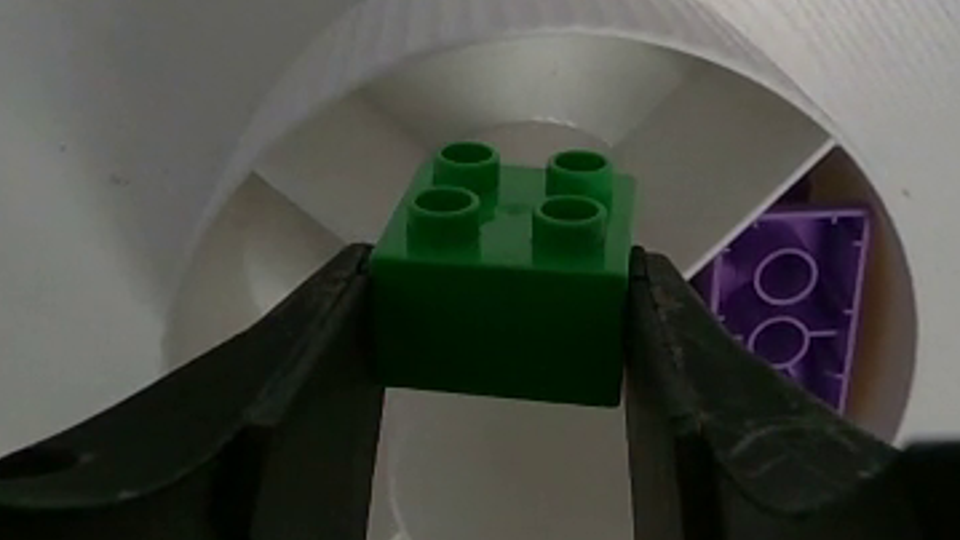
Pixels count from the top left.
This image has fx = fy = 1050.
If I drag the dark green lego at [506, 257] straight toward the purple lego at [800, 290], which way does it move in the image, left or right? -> right
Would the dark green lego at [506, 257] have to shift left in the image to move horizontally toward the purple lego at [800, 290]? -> no
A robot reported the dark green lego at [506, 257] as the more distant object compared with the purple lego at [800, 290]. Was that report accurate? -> no
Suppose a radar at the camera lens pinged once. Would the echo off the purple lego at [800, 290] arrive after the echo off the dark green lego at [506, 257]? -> yes
